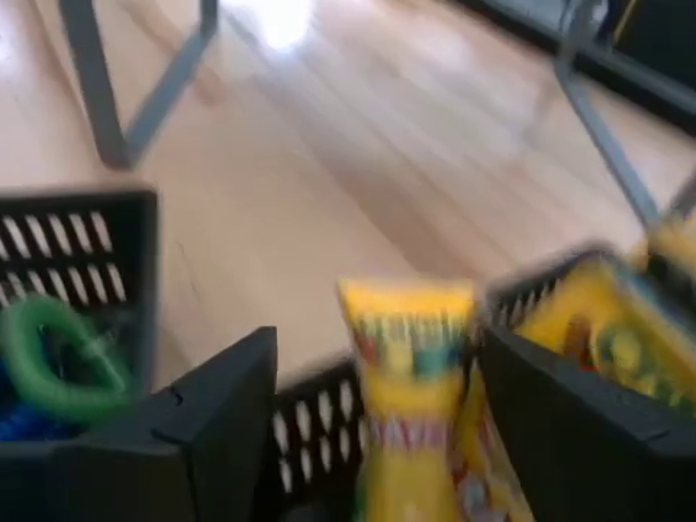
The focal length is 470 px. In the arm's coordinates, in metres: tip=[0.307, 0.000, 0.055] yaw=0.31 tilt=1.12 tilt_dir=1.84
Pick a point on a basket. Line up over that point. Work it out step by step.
Basket: at (64, 245)
Spot straight below the gripper: (389, 344)
Gap right in the image ≈ -0.108 m
Gap up in the image ≈ 0.059 m
Image right, in the arm's axes = (cos(yaw), sin(yaw)) = (cos(0.31), sin(0.31)) = (0.952, 0.305)
Image up, in the arm's axes = (-sin(yaw), cos(yaw)) = (-0.305, 0.952)
Move = gap right · image right + gap up · image up = -0.108 · (0.952, 0.305) + 0.059 · (-0.305, 0.952) = (-0.121, 0.023) m
Goal = tip + move = (0.307, 0.000) + (-0.121, 0.023) = (0.186, 0.023) m
Distance to move = √((-0.121)² + 0.023²) = 0.123 m
Lined up before the move (within 0.02 m)? 0.123 ≥ 0.02, so no
